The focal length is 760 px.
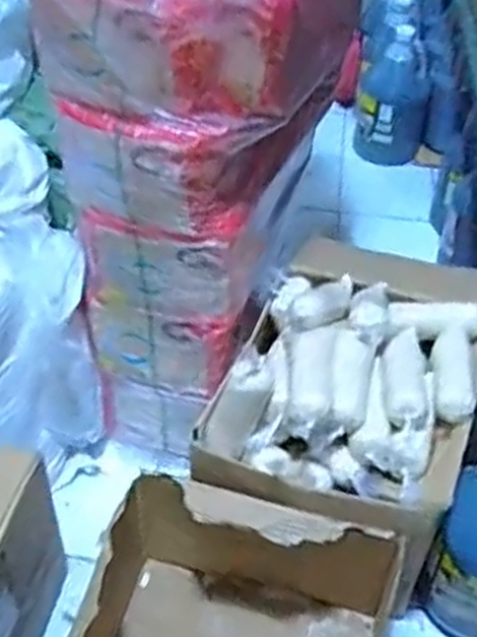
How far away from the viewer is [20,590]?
0.827m

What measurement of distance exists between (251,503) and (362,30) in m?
1.307

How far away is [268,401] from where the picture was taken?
85.5cm

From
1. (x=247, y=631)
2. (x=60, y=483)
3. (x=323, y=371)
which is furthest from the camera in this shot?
(x=60, y=483)

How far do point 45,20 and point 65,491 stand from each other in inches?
24.38

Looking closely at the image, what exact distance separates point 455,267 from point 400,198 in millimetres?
279

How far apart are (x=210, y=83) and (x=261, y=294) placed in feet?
1.031

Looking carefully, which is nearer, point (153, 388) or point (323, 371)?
point (323, 371)

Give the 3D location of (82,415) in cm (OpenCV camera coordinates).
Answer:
(-21.3, 13.1, 105.2)

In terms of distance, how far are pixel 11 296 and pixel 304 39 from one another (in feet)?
1.492

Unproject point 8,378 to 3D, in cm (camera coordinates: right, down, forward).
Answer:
(-28.4, 7.3, 94.8)

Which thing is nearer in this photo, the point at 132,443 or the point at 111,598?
the point at 111,598

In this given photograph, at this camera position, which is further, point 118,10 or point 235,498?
point 235,498

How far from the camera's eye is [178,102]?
2.538 ft

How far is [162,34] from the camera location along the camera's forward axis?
71.0 centimetres

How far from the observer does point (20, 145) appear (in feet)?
3.714

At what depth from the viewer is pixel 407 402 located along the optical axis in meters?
0.869

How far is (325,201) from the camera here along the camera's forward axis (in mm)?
1579

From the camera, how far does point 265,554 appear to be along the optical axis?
3.362ft

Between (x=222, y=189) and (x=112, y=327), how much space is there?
249 mm

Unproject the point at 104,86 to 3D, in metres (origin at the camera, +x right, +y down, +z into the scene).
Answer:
(-0.143, -0.246, 0.792)

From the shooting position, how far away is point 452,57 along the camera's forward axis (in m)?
1.564

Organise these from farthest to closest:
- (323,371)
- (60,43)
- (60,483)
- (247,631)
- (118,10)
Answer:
1. (60,483)
2. (247,631)
3. (323,371)
4. (60,43)
5. (118,10)
